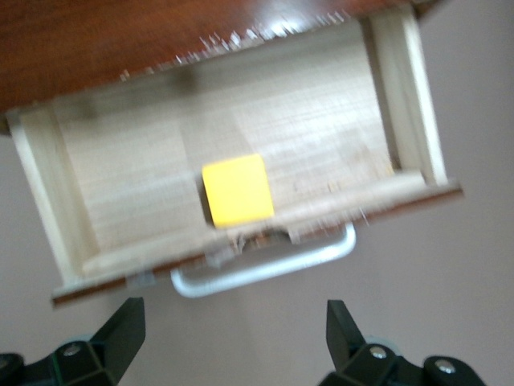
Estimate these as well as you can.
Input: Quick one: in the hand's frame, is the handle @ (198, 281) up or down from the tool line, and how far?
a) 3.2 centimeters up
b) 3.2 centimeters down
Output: b)
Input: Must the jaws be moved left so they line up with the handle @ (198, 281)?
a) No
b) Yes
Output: b)
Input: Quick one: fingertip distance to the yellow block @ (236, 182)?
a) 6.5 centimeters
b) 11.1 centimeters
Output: b)
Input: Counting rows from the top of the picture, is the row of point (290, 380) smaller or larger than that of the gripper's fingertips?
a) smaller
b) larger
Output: b)
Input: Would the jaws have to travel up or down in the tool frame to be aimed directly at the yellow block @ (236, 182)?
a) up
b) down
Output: a)
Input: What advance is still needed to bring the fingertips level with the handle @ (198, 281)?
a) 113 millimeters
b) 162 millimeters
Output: a)
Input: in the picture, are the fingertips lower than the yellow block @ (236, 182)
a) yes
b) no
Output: a)
